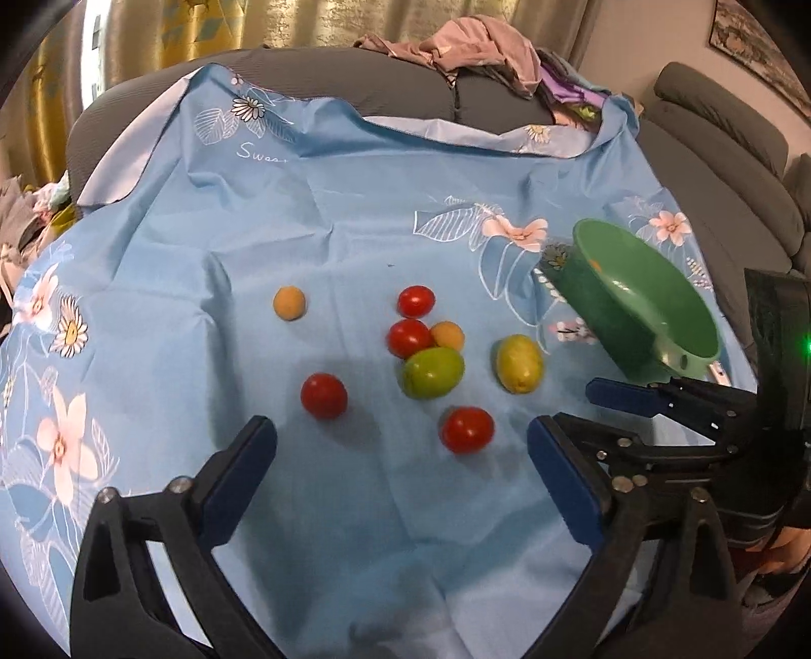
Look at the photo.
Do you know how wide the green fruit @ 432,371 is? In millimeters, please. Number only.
41
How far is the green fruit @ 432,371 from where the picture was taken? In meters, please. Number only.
0.188
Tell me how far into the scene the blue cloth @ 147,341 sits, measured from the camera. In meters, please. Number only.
0.168
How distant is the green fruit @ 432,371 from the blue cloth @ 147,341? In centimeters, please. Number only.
20.6
